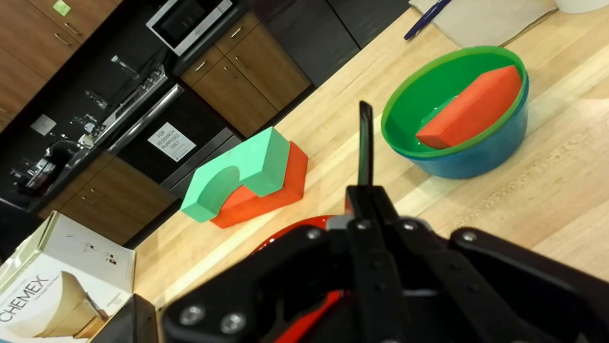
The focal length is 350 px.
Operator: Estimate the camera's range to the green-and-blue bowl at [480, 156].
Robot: 26.9 cm.
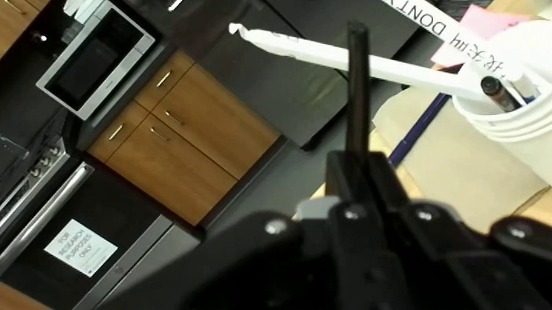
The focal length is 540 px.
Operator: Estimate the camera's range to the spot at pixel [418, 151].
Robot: 55.2 cm.
